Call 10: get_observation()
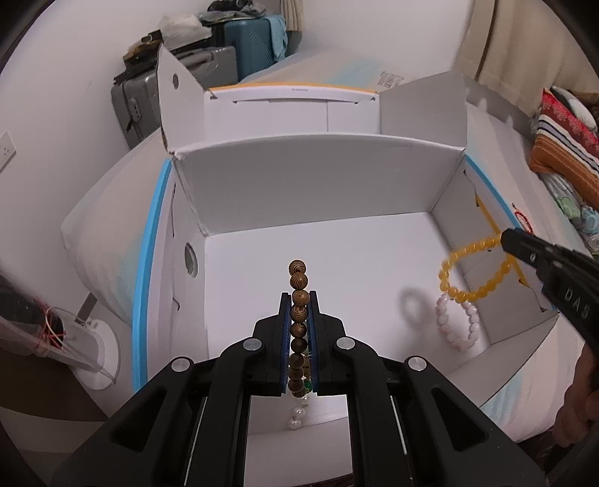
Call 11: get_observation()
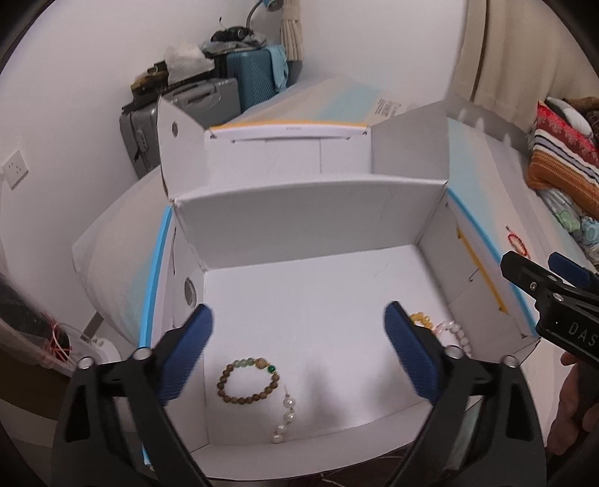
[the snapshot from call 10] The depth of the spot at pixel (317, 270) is 0.25 m.
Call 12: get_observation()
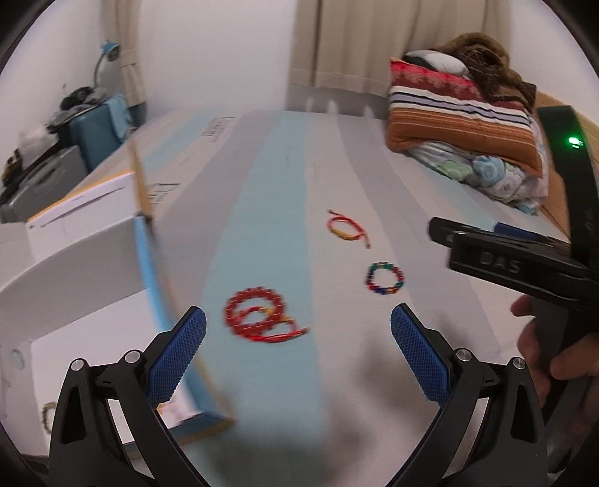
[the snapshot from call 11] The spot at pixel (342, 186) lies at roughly 0.24 m from the camera.
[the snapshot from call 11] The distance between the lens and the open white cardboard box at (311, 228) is 0.27 m.
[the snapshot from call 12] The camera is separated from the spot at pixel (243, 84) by 0.94 m.
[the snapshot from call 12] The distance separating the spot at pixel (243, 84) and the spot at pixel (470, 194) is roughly 1.14 m.
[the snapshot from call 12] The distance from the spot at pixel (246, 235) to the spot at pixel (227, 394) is 0.26 m.
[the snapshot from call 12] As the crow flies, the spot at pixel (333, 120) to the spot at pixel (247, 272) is 0.94 m.
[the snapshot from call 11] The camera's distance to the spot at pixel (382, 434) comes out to 0.18 m.
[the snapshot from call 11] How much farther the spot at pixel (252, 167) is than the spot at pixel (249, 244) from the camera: 0.15 m.
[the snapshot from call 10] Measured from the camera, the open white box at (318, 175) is 0.23 m away.
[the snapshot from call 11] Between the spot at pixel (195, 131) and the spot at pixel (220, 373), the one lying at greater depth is the spot at pixel (195, 131).
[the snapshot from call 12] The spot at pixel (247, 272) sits 0.33 m from the camera.
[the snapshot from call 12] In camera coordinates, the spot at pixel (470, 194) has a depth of 0.64 m.
